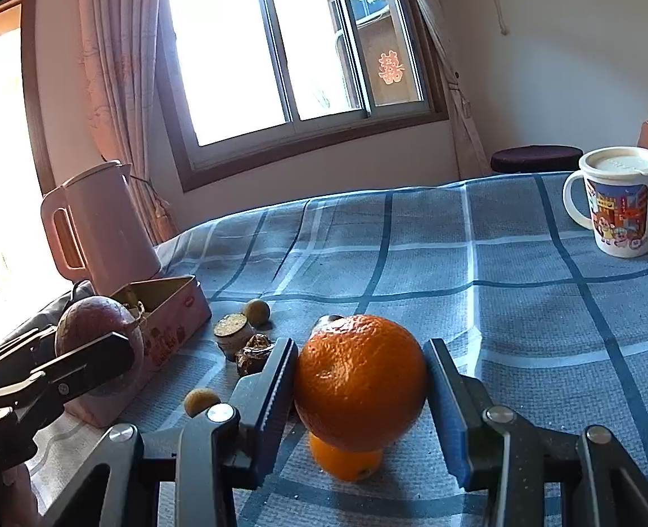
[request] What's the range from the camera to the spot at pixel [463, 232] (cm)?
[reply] Around 39 cm.
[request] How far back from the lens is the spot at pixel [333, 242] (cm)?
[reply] Its depth is about 46 cm.
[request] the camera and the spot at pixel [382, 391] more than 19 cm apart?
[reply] Nope.
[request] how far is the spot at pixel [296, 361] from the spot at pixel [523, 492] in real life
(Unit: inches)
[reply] It comes to 3 in.
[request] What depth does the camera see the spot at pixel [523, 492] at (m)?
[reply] Approximately 0.05 m.
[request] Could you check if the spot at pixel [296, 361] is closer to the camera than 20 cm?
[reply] Yep.
